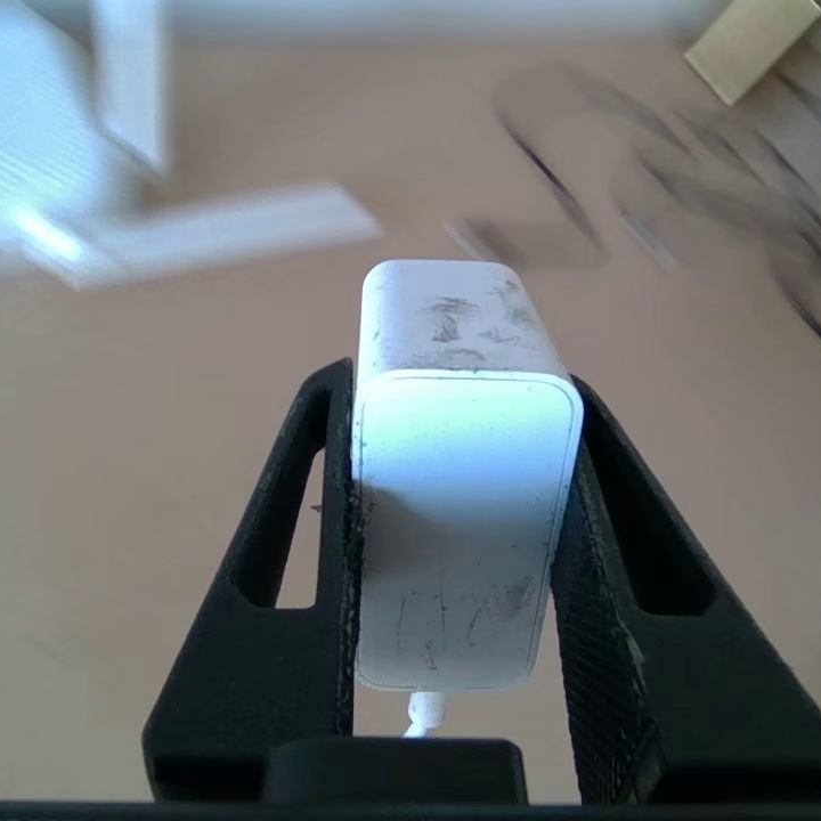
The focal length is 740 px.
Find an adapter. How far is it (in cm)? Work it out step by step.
Position in the image: (464, 479)
Endpoints: (352, 472), (569, 484)
Size in the image = √((569 - 352)² + (484 - 472)²) = 217 px
True size ≈ 2.9 cm
Depth = focal length × true size / size in the image = 740 × 2.9 / 217 = 9.9 cm
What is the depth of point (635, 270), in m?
0.533
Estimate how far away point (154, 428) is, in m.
0.354
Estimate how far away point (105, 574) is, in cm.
31.7
